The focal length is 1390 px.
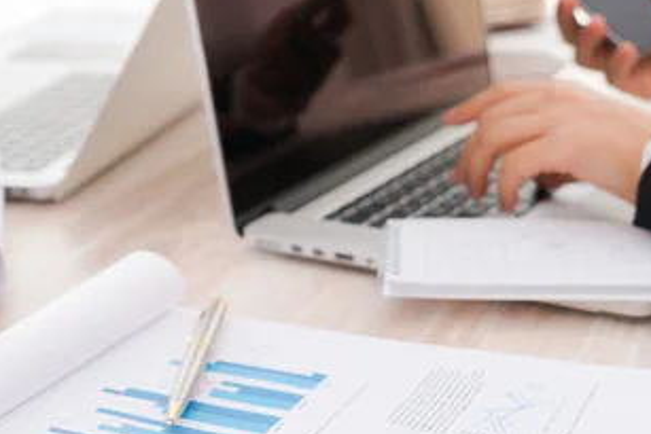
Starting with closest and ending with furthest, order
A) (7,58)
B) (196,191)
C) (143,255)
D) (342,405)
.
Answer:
(342,405) < (143,255) < (196,191) < (7,58)

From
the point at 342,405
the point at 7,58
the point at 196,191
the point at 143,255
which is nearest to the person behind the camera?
the point at 342,405

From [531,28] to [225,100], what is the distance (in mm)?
692

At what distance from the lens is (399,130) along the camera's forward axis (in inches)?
43.9

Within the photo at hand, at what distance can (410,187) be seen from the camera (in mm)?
1030

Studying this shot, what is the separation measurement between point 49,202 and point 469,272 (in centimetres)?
37

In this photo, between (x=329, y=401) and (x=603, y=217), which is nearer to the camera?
(x=329, y=401)

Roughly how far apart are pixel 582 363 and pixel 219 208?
373 mm

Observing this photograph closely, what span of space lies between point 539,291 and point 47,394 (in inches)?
11.5

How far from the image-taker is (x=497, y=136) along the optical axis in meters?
0.96

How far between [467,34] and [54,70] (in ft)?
1.42

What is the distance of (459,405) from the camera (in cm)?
70

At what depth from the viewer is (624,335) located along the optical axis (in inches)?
31.4

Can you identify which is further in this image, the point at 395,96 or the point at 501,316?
the point at 395,96

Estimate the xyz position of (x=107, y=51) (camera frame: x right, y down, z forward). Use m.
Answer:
(-0.23, -0.17, 1.46)

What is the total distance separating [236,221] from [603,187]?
0.25m

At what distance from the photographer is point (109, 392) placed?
2.39ft

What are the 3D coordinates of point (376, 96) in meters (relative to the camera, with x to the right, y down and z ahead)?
(0.04, -0.10, 1.09)

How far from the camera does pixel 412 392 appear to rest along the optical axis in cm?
72

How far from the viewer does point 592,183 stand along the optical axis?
0.95 meters

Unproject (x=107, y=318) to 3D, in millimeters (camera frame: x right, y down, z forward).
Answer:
(-121, 56, 774)

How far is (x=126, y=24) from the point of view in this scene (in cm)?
158

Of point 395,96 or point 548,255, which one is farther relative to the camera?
point 395,96
